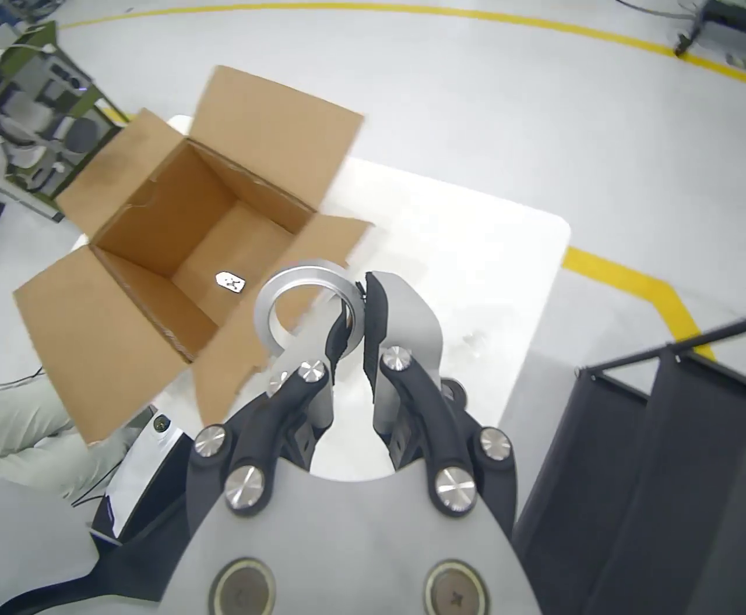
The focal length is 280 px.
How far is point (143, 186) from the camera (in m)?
0.430
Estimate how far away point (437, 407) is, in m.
0.073
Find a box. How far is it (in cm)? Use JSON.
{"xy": [169, 210], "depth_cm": 47.7}
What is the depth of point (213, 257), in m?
0.548
